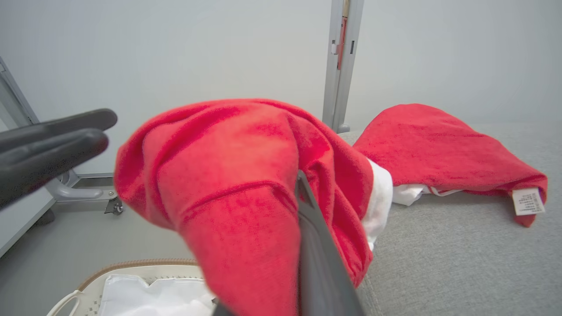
| camera-to-point at 170,48 distance | 0.583 meters |
| measured distance the point at 178,267 to the point at 40,80 | 0.700 meters |
| the point at 40,80 observed depth | 0.602 meters |
| the point at 513,85 range from camera | 0.684 meters |
| Euclidean the point at 170,48–the point at 187,82 | 0.099 meters |
| dist the point at 437,270 to the point at 513,85 | 0.862 meters |
| the point at 187,82 z-depth | 0.638 meters |
| depth separation the point at 437,270 to the point at 372,12 | 0.357 meters |
